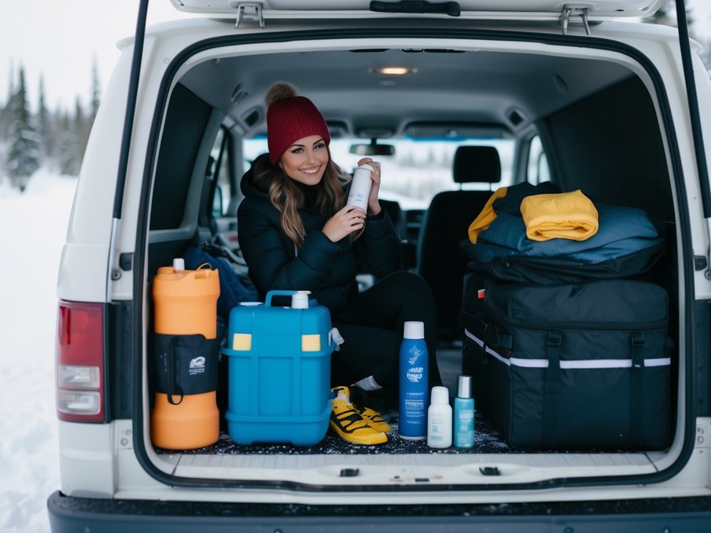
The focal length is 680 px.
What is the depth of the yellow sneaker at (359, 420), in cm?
243.9
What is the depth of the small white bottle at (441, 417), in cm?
229.7
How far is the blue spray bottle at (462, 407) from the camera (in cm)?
230.1
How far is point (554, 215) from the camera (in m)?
2.334
